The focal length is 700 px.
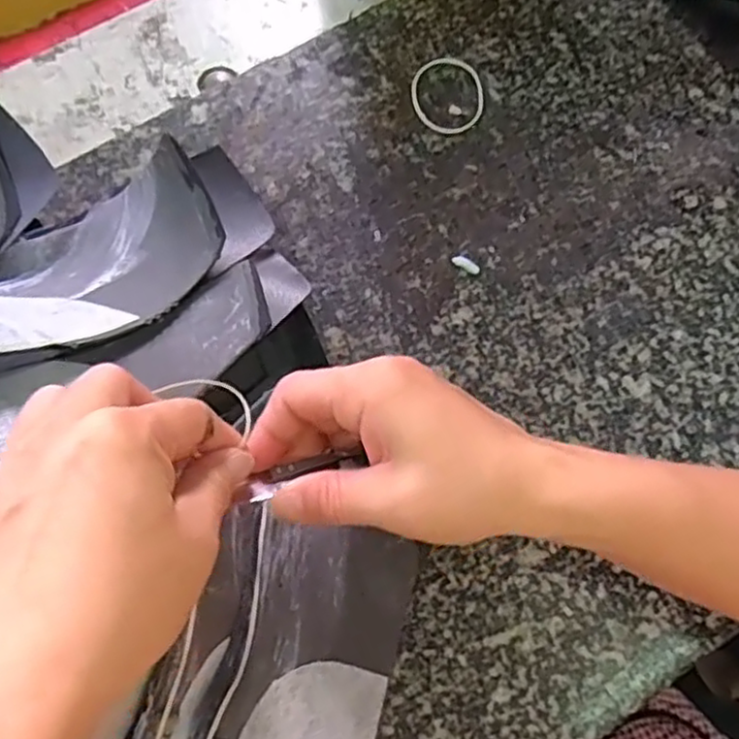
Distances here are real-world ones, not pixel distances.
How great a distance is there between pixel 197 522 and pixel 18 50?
37.6cm

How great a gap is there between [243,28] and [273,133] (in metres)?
0.10

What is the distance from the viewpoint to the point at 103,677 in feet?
0.55

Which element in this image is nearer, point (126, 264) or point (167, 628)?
point (167, 628)

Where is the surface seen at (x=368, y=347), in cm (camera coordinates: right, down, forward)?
(-0.1, -1.1, 35.5)

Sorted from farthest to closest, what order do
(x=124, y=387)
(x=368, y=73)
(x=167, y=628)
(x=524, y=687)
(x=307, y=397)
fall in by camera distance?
(x=368, y=73)
(x=524, y=687)
(x=307, y=397)
(x=124, y=387)
(x=167, y=628)

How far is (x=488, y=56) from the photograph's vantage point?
413 mm

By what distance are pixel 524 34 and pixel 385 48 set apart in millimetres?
84

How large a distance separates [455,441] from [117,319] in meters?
0.16

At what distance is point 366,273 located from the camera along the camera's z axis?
14.48 inches

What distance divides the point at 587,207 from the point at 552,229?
2.4cm

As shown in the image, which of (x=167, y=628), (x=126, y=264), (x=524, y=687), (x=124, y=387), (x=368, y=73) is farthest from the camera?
(x=368, y=73)

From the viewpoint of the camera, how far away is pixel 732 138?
15.54 inches

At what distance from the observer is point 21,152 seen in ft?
1.11

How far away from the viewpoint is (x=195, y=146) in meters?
0.39

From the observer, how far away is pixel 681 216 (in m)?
0.38

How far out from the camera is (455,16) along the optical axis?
1.389 ft

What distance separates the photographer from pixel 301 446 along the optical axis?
0.28 m

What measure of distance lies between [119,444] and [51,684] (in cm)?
6.0

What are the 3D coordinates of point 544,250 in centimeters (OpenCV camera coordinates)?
(9.3, -6.3, 37.3)

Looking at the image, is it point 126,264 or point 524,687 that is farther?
point 126,264

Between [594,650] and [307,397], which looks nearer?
[307,397]

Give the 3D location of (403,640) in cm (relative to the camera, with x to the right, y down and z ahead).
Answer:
(1.5, 11.9, 30.8)
